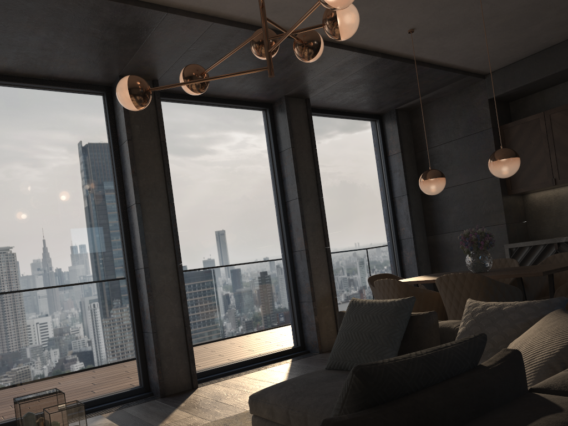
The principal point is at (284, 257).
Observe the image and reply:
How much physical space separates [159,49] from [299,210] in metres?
2.29

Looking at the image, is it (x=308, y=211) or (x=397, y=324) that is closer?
(x=397, y=324)

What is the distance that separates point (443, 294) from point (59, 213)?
11.0 ft

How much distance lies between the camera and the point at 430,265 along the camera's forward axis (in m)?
6.96

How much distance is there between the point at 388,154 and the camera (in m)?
6.96

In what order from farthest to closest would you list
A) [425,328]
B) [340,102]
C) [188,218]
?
1. [340,102]
2. [188,218]
3. [425,328]

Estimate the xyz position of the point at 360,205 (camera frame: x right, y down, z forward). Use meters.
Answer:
(1.04, -0.71, 6.64)

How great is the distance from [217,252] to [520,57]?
410 centimetres

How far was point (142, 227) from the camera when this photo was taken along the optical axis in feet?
14.9

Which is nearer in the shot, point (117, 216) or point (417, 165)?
point (117, 216)

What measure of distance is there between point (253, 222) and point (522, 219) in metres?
3.46

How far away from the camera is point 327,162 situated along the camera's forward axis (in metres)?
6.36

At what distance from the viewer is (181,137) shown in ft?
17.0

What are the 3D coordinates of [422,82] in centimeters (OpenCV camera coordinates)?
(166, -210, 587)

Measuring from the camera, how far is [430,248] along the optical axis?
6.95m

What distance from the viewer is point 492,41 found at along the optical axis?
16.6 ft

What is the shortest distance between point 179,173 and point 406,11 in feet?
8.65

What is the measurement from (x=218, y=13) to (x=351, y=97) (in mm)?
2626

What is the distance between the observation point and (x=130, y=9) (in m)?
3.50

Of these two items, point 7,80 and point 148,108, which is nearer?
point 7,80

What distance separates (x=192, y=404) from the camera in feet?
13.5

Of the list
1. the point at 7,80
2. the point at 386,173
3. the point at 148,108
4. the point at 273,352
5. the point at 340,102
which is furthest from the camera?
the point at 386,173

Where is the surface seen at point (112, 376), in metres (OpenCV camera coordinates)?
(-1.59, 1.10, 4.54)
